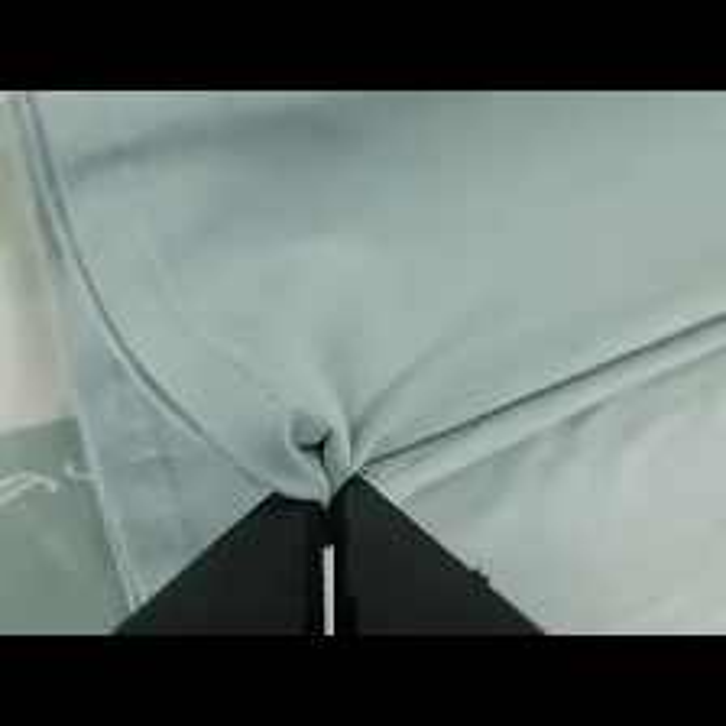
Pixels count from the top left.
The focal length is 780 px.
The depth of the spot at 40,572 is 23.4 cm.
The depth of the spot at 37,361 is 21.8 cm.
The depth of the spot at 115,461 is 23.3 cm.
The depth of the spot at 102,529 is 23.7 cm.
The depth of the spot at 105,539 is 23.8 cm.
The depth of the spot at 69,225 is 21.1 cm.
